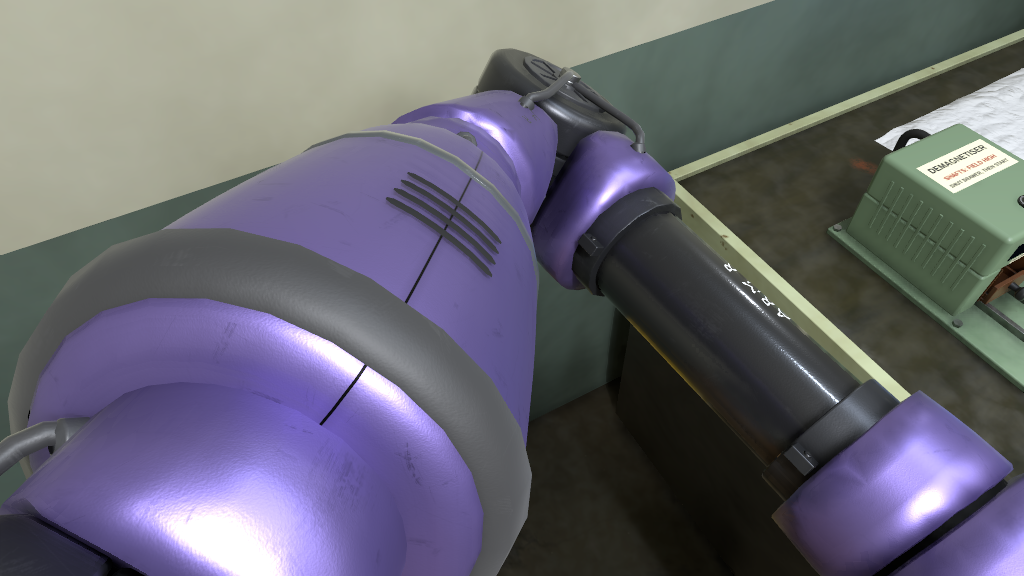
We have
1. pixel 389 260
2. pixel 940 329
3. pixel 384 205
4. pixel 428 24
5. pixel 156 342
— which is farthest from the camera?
pixel 940 329

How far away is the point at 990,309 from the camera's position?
913 millimetres

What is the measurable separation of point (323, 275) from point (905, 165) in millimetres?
972

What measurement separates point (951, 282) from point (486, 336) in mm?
947

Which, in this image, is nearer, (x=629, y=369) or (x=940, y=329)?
(x=940, y=329)

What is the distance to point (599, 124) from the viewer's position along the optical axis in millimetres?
454

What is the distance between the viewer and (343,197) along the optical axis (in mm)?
186

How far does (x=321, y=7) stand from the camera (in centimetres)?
78.2

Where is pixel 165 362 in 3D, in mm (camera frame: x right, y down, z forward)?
(-78, 17, 146)

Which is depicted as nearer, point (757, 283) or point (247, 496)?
point (247, 496)

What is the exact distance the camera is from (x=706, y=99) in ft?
4.060

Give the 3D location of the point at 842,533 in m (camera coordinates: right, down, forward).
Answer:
(0.162, 0.121, 0.320)

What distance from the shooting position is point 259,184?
19.1cm

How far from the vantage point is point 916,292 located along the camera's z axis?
952 millimetres

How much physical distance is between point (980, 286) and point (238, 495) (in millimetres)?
1012

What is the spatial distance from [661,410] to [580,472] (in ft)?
1.068

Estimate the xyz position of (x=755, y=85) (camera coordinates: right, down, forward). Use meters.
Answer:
(0.478, -0.398, 1.280)

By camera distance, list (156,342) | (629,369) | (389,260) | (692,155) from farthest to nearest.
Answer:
(629,369) → (692,155) → (389,260) → (156,342)

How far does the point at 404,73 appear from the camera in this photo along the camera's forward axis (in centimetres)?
89.4

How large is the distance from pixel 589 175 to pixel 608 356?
4.512ft

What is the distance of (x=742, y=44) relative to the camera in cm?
118.2

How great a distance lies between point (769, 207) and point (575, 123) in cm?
76.1
